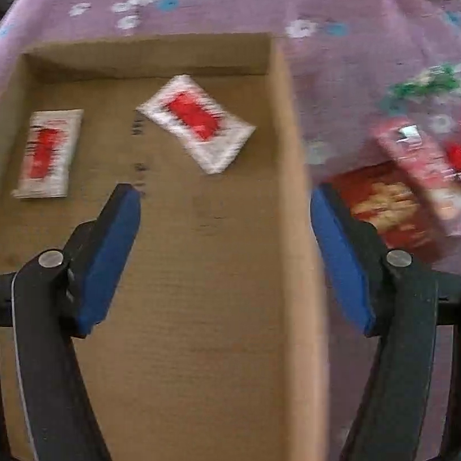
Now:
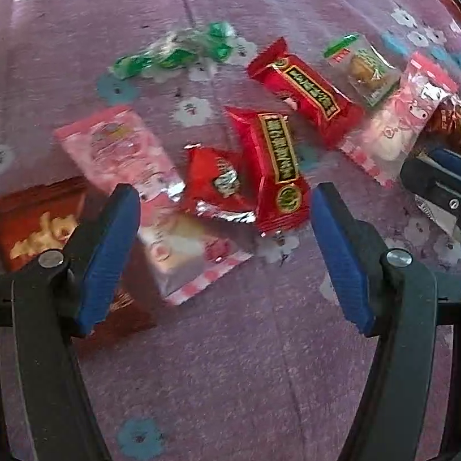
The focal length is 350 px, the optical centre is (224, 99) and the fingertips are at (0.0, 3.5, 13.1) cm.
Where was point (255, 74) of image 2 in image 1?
out of view
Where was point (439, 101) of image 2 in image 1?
out of view
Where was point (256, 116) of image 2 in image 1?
out of view
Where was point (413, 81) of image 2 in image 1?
out of view
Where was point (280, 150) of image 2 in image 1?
out of view
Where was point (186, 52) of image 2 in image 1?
[435, 83]
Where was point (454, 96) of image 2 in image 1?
out of view
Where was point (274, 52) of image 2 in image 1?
out of view
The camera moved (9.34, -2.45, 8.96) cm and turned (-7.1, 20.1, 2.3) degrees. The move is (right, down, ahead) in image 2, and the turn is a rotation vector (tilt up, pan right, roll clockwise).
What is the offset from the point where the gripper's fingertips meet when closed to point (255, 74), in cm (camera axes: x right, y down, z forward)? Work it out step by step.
In image 1: out of view, so can't triangulate
Depth by eye: about 19.5 cm
Right of the camera = (x - centre x) * depth / focal length = (255 - 224) * 19.5 / 350 = 1.7 cm
Down from the camera = (y - centre y) * depth / focal length = (74 - 99) * 19.5 / 350 = -1.4 cm
From the fingertips = (right, down, depth) - fingertips = (1.7, -1.4, 19.5) - (0.0, 3.5, 13.1) = (1.7, -4.9, 6.4) cm
Is that point where the fingertips would close? no
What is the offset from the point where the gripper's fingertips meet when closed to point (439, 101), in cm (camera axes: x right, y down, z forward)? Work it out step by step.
In image 1: out of view, so can't triangulate
Depth by eye: about 19.3 cm
Right of the camera: about 13.7 cm
Down from the camera: about 0.1 cm
From the fingertips = (right, down, depth) - fingertips = (13.7, 0.1, 19.3) - (0.0, 3.5, 13.1) = (13.7, -3.4, 6.2) cm
Is that point where the fingertips would close? no
